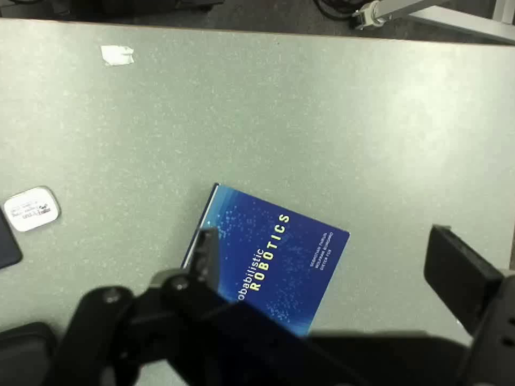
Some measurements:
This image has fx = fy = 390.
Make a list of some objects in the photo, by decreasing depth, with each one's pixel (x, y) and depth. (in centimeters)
1. blue book: [280, 261], 61.3 cm
2. white paper scrap: [113, 55], 52.8 cm

